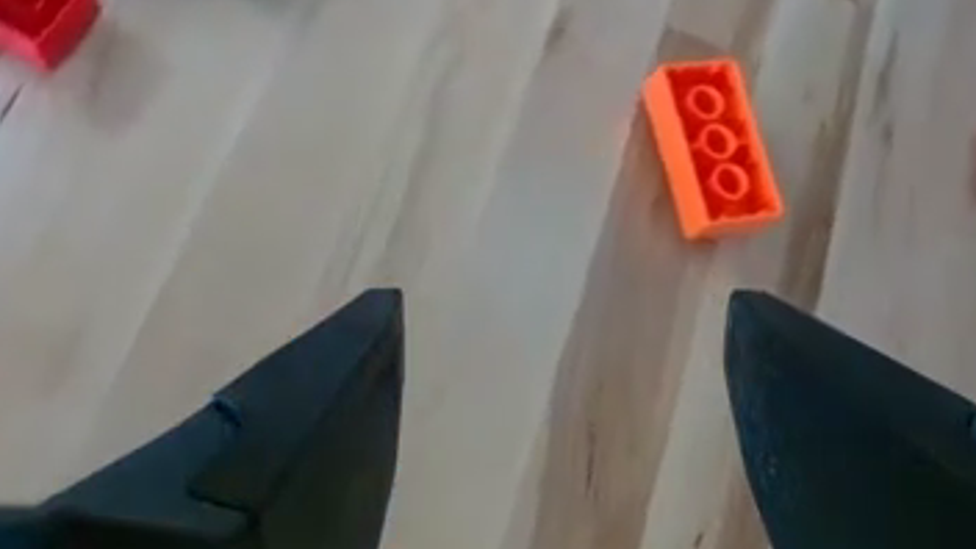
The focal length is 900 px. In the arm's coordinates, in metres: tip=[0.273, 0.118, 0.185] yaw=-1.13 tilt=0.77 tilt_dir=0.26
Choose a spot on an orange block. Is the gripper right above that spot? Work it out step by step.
Orange block: pixel (697, 101)
Spot straight below the gripper: (426, 479)
Error right in the picture ≈ 0.098 m
Error up in the picture ≈ 0.138 m
Picture right, in the arm's axes = (cos(yaw), sin(yaw)) = (cos(-1.13), sin(-1.13)) = (0.427, -0.904)
Picture up, in the arm's axes = (-sin(yaw), cos(yaw)) = (0.904, 0.427)
Move = error right × picture right + error up × picture up = 0.098 × (0.427, -0.904) + 0.138 × (0.904, 0.427) = (0.167, -0.030) m
Goal = tip + move = (0.273, 0.118) + (0.167, -0.030) = (0.440, 0.088) m
Distance to move = √(0.167² + (-0.030)²) = 0.170 m
Lined up (within 0.02 m)? 0.170 ≥ 0.02, so no
